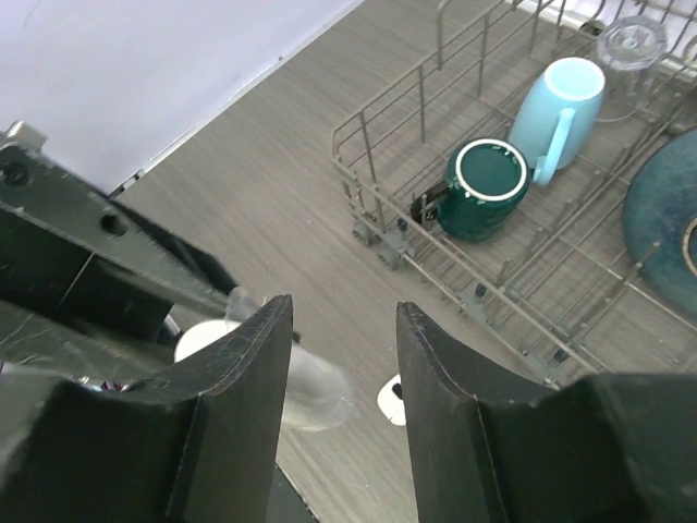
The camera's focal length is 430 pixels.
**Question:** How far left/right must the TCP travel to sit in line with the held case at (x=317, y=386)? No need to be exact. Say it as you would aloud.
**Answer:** left by nine millimetres

